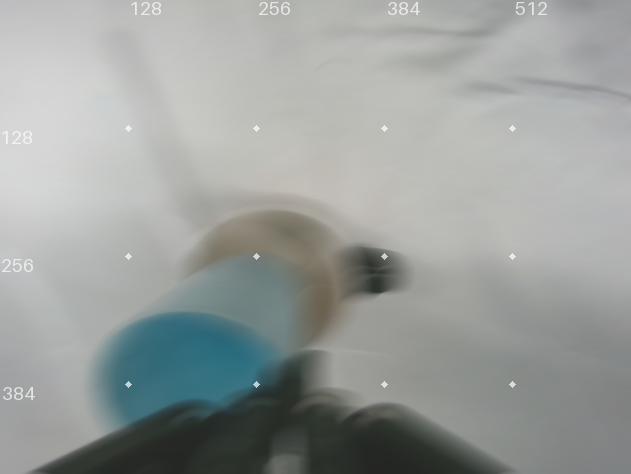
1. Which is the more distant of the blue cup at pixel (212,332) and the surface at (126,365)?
blue cup at pixel (212,332)
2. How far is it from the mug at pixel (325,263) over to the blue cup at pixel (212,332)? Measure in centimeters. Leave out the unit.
11.0
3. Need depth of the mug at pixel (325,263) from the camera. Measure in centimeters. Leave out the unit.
29.0
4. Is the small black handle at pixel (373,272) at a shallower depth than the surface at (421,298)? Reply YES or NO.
YES
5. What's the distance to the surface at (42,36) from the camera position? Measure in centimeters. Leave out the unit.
26.6
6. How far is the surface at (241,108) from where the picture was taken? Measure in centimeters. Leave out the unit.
27.5
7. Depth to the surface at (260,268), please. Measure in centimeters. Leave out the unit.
18.0
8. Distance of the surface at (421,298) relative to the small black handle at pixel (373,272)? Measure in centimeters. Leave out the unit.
7.0
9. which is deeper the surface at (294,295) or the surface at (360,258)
surface at (360,258)
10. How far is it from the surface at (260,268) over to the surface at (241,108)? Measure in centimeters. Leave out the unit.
14.7
